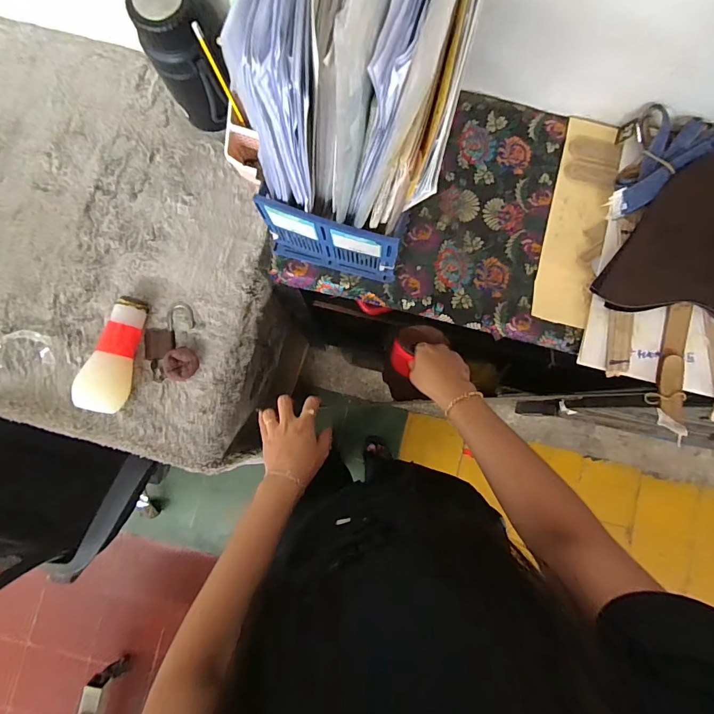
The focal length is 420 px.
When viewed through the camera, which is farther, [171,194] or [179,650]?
[171,194]

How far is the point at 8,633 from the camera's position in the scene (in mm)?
1272

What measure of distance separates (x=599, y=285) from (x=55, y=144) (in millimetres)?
858

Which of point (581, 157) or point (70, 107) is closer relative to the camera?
point (581, 157)

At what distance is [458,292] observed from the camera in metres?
0.579

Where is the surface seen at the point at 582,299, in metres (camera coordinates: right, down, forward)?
(0.309, -0.079, 0.576)

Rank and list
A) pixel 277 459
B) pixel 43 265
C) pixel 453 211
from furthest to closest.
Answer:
pixel 43 265, pixel 453 211, pixel 277 459

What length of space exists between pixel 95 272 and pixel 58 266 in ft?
0.190

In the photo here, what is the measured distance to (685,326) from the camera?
56.3 cm

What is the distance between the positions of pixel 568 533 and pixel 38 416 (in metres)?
0.739

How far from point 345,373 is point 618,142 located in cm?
97.1

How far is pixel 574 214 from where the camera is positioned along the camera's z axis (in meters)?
0.585

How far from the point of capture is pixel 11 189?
67.6 centimetres

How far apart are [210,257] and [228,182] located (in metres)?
0.130

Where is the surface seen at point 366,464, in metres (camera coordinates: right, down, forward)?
(0.029, 0.335, 1.307)

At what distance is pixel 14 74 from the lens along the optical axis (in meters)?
0.698

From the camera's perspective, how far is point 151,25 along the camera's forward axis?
509 mm

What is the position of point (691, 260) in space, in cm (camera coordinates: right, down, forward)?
(44.5, -12.9, 55.9)

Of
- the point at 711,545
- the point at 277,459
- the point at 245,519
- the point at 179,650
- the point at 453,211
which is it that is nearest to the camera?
the point at 179,650

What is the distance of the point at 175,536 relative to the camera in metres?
1.325

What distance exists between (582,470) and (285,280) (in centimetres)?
122.4

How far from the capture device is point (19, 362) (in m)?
0.646

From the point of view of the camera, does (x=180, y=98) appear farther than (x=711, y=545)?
No
